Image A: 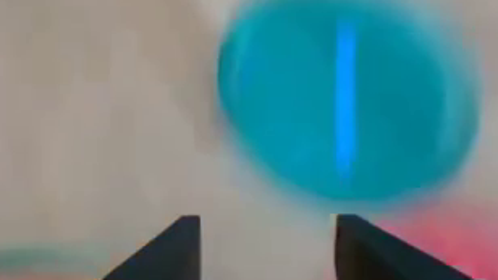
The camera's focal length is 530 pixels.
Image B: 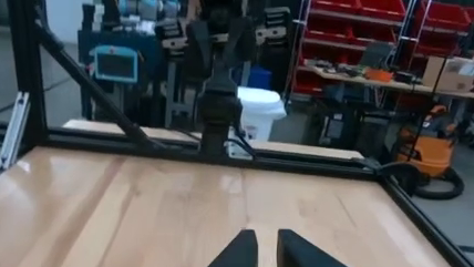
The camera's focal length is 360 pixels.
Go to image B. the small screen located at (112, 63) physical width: 30.4 cm.
